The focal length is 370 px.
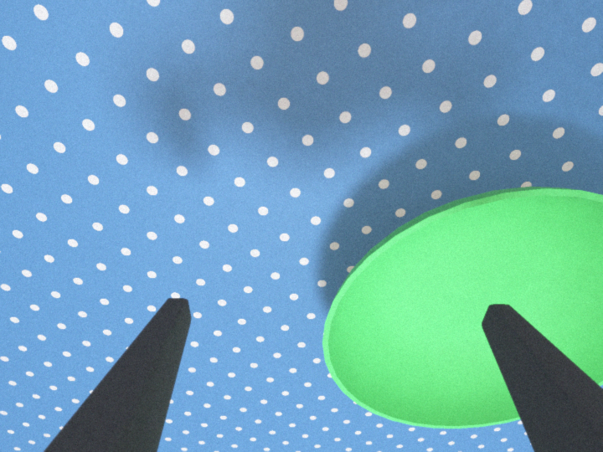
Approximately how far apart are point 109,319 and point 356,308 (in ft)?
0.526

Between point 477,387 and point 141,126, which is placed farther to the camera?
point 477,387

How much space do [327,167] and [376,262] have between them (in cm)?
5.8

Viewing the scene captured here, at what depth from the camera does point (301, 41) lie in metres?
0.156

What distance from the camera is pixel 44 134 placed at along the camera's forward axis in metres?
0.177

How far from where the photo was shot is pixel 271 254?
217mm

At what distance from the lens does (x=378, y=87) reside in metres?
0.166

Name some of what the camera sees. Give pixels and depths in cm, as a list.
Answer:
- bowl (444, 294): 23.0 cm

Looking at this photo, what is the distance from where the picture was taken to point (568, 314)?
227 millimetres

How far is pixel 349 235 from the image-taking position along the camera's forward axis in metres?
0.210

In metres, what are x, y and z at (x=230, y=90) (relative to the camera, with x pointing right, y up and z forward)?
(-0.031, 0.060, 0.167)

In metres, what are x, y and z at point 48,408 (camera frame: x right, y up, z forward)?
(-0.202, -0.146, 0.299)

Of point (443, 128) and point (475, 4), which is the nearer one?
point (475, 4)

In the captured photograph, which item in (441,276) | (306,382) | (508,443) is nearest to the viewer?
(441,276)

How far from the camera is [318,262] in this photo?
0.220 meters

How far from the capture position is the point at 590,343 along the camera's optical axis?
223mm

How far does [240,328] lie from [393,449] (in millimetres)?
203

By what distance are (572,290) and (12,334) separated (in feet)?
1.168
